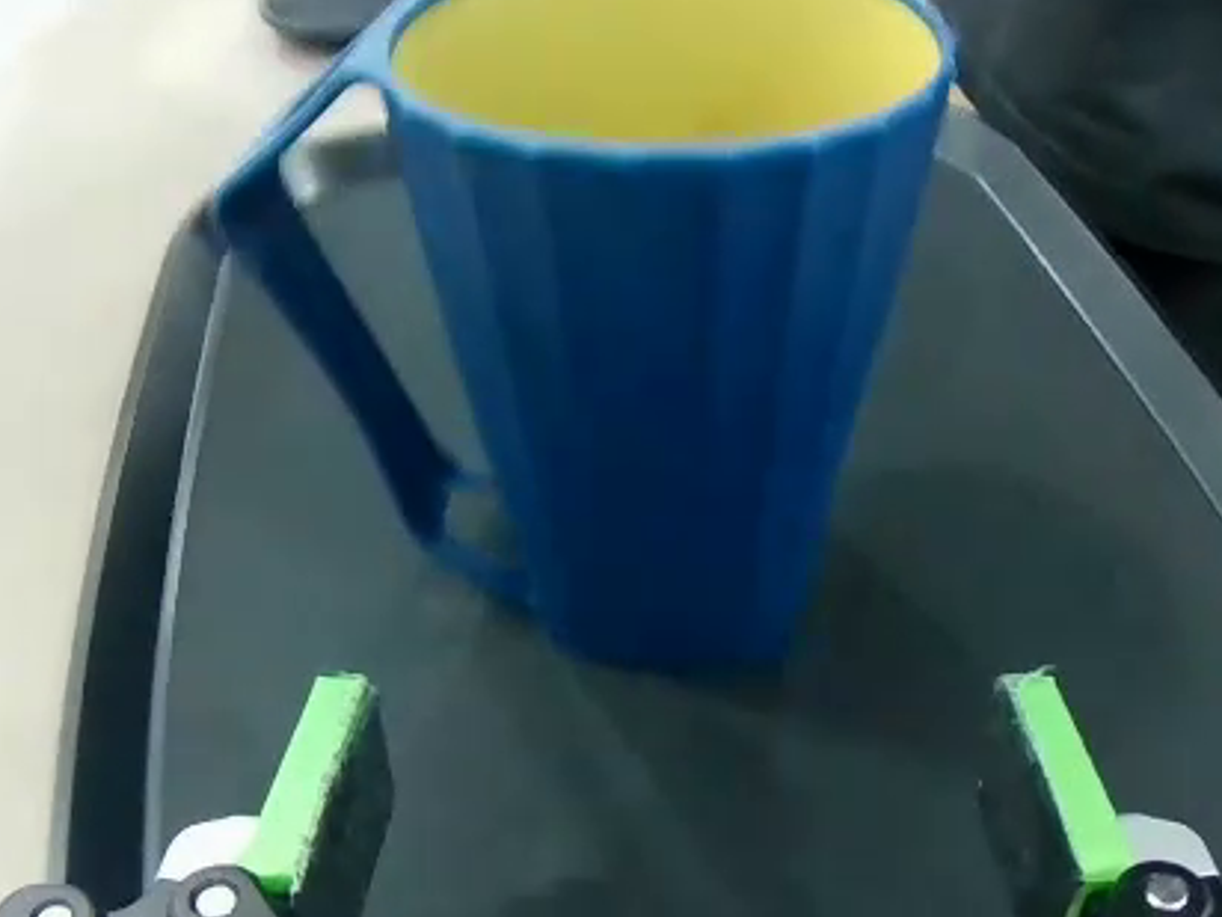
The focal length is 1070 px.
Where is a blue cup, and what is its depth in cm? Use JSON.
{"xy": [665, 277], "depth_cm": 13.1}
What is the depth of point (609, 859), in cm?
18.0
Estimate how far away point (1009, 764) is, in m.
0.120
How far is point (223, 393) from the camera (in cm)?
26.3
